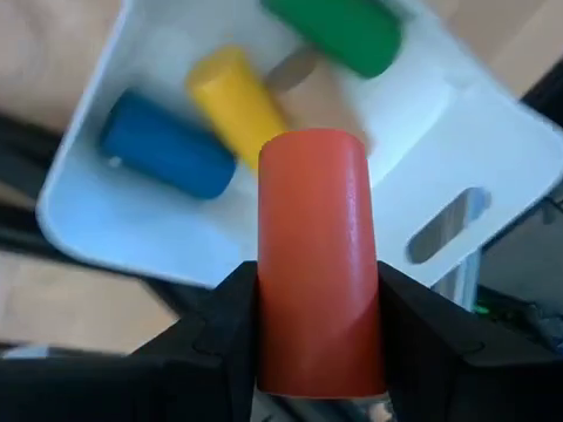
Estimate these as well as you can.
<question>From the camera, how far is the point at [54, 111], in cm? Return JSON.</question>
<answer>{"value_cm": 18.1}</answer>
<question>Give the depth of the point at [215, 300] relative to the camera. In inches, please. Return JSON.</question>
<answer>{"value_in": 3.0}</answer>
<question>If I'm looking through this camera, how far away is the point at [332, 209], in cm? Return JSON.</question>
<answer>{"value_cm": 8.7}</answer>
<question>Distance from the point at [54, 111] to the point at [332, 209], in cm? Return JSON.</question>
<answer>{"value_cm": 16.1}</answer>
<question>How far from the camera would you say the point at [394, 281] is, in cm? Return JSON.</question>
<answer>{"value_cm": 8.7}</answer>
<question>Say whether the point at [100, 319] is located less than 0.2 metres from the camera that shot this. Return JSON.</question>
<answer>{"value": false}</answer>
